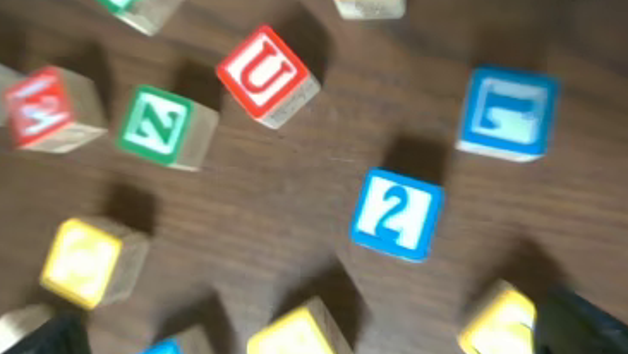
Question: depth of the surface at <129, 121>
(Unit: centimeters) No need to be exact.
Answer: The camera is 24 cm from the surface at <129, 121>.

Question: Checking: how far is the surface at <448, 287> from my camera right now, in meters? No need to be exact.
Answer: Roughly 0.24 m from the viewpoint.

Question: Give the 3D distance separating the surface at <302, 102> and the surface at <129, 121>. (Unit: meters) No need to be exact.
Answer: Approximately 0.08 m.

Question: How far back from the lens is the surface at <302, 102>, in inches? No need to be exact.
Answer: About 10 in from the camera.

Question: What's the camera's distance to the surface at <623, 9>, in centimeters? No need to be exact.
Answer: 23 cm from the camera.

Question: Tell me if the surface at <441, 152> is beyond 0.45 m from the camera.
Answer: no

